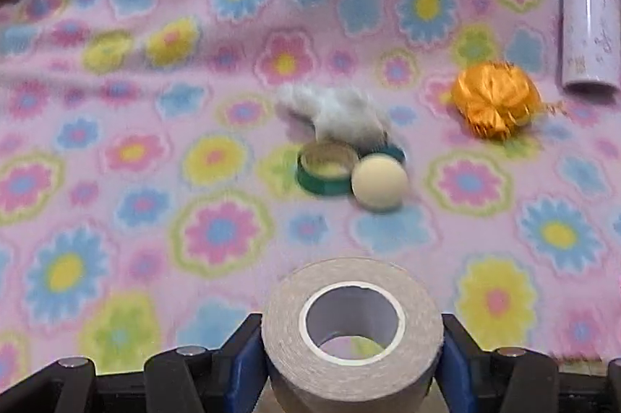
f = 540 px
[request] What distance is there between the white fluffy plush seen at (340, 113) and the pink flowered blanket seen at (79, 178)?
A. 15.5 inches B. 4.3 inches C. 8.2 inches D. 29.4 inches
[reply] C. 8.2 inches
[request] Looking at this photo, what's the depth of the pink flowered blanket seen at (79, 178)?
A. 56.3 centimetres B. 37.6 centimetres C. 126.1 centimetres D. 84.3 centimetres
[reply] B. 37.6 centimetres
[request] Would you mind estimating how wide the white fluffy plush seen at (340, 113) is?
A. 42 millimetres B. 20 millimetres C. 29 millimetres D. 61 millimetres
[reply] A. 42 millimetres
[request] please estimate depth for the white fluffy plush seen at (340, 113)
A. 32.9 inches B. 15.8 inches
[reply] B. 15.8 inches
